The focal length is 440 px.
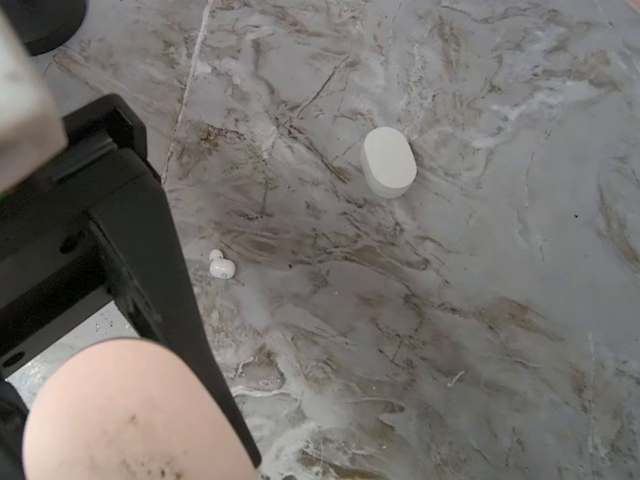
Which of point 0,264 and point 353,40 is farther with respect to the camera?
point 353,40

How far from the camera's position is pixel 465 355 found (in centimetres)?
37.6

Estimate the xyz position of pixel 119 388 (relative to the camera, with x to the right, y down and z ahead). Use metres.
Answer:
(-0.043, 0.030, 0.087)

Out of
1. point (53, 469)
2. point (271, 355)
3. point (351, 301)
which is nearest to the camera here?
point (53, 469)

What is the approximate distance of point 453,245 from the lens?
41.0 cm

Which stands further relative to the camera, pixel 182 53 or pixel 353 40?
pixel 353 40

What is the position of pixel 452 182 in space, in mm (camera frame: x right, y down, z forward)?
(116, -48, 434)

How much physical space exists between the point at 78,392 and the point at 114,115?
7.2 cm

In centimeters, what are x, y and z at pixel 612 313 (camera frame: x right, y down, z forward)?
(23.4, 5.7, 40.6)

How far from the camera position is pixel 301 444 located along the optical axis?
13.05 inches

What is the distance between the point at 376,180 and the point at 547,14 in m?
0.287

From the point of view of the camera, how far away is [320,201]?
1.342 ft

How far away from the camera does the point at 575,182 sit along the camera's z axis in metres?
0.450

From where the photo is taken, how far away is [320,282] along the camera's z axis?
1.250 feet

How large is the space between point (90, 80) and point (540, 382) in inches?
19.02

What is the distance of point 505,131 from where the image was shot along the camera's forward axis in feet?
1.516

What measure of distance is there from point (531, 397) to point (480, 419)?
0.045m

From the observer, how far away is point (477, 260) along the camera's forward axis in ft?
1.339

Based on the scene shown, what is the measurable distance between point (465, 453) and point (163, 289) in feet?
1.023

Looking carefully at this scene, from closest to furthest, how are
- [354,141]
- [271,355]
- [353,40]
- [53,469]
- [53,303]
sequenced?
[53,469] < [53,303] < [271,355] < [354,141] < [353,40]

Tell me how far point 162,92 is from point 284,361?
0.277m

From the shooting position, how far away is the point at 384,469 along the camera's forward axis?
0.334 metres
